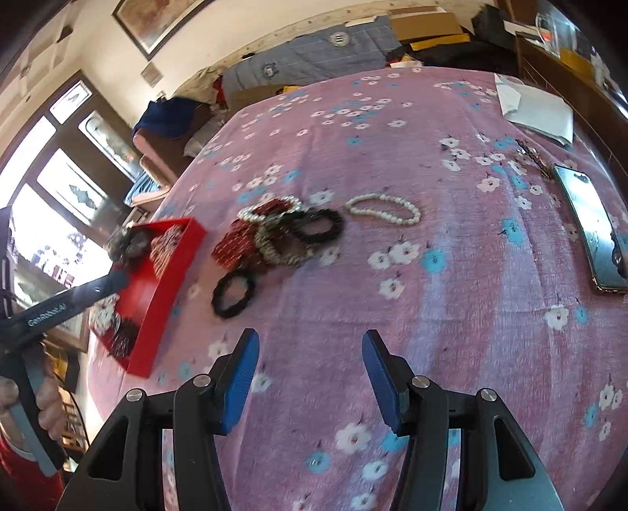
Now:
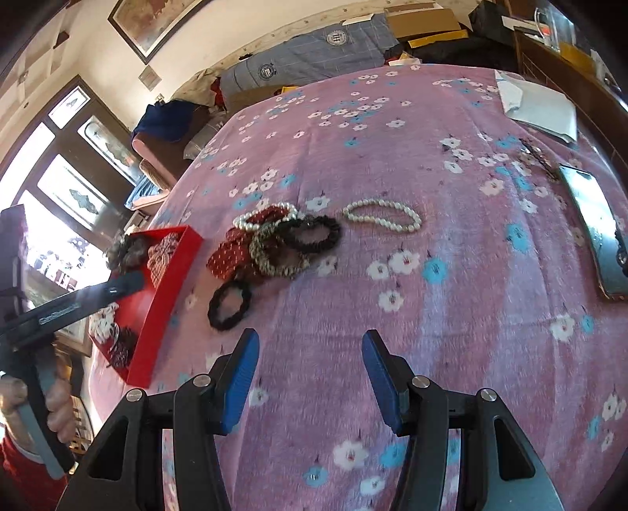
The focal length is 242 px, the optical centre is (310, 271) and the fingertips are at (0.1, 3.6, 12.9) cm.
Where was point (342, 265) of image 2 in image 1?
[344, 255]
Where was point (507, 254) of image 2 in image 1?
[503, 247]
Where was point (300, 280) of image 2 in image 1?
[304, 269]
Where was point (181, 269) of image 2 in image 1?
[184, 262]
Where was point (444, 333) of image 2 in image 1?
[443, 320]
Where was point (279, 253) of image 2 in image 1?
[284, 243]
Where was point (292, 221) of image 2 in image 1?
[295, 213]
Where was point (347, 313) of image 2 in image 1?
[350, 300]
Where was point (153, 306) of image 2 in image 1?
[155, 297]
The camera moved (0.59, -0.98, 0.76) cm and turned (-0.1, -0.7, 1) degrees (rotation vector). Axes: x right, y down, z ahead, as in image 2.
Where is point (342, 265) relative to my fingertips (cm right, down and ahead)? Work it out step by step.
Same point in image 1: (344, 255)
Lens distortion: small
With the camera's turn undone = (344, 255) rotated by (0.1, 0.7, -1) degrees = (347, 254)
Shift in y = 254 - 265 = -11 px
Pixels from centre = 254 - 271 = -17 px
Depth = (focal length × move down - pixels from centre × move ahead) / shift = (242 × (-0.98) - (-17) × 0.76) / (-11) = (-237.16 - (-12.92)) / (-11) = -224.24 / (-11) = 20.4 cm
Right of the camera = (x - centre x) × depth / focal length = (342 - 310) × 20.4 / 242 = 2.7 cm
Down from the camera = (y - centre y) × depth / focal length = (265 - 271) × 20.4 / 242 = -0.5 cm
From the fingertips = (right, down, depth) - fingertips = (2.7, -0.5, 20.4) - (0.1, 3.6, 12.9) = (2.6, -4.1, 7.5) cm
Would the fingertips close on that exact spot? no
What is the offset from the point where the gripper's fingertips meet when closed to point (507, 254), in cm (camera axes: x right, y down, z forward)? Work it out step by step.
Same point in image 1: (503, 247)
Lens distortion: too large to triangulate
Depth ≈ 14.7 cm
Right of the camera ≈ 16.0 cm
Down from the camera ≈ -1.3 cm
From the fingertips = (right, down, depth) - fingertips = (16.0, -1.3, 14.7) - (0.1, 3.6, 12.9) = (15.9, -4.9, 1.8) cm
Would the fingertips close on that exact spot? no
